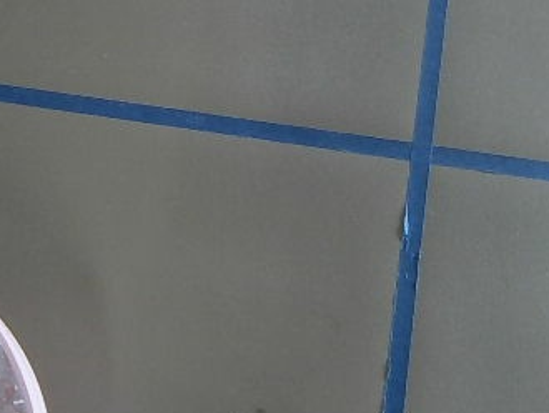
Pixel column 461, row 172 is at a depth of 40.3 cm.
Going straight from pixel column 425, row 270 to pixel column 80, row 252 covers 17.6 cm.
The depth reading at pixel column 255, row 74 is 41.6 cm.
